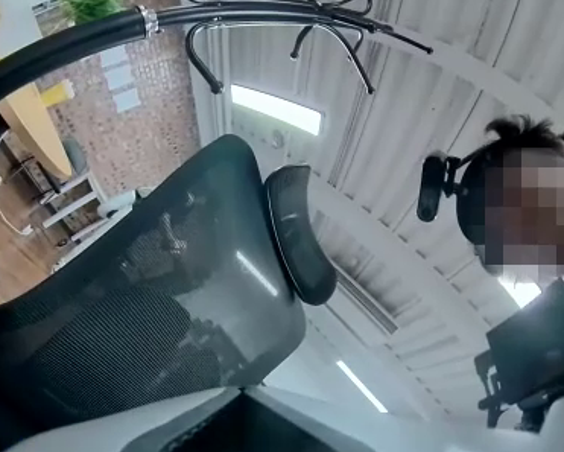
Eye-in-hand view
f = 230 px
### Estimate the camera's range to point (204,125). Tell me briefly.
Maybe 285.6 cm.

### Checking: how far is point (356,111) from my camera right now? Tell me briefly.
Approximately 199.0 cm.

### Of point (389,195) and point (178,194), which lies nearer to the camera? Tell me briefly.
Point (178,194) is closest.

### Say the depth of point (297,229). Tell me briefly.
50.5 cm, roughly.

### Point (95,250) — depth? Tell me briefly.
It's roughly 19.7 cm from the lens.

